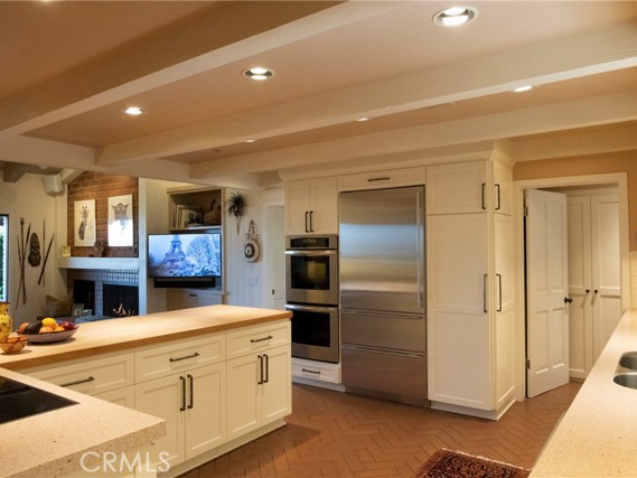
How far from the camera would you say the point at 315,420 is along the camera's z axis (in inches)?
153

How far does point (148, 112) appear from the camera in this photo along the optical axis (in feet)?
10.3

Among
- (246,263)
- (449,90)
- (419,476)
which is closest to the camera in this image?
(449,90)

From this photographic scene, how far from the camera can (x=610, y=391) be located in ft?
5.80

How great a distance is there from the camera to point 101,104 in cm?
243

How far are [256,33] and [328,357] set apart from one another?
3552 mm

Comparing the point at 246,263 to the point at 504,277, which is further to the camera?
the point at 246,263

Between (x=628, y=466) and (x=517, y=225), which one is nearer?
(x=628, y=466)

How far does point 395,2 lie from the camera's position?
1502 mm

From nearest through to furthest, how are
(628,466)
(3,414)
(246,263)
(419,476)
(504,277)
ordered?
(628,466)
(3,414)
(419,476)
(504,277)
(246,263)

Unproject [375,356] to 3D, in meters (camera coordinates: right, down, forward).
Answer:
(0.53, 1.09, 4.37)

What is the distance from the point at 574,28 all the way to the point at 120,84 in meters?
2.03

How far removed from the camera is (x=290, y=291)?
4941 mm

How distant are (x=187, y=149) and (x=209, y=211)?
11.4 ft

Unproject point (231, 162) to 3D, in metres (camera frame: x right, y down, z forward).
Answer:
(-0.89, -0.77, 4.74)

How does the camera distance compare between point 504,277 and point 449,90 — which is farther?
point 504,277

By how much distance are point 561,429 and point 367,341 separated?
120 inches

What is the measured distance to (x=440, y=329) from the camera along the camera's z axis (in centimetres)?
404

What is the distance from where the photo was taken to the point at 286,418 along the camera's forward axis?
389 cm

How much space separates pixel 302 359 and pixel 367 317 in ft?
3.04

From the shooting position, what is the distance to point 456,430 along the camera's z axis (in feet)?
12.0

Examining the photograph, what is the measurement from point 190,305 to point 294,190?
3.00 metres

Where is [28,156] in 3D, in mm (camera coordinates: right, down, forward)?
(-2278, -650, 3639)
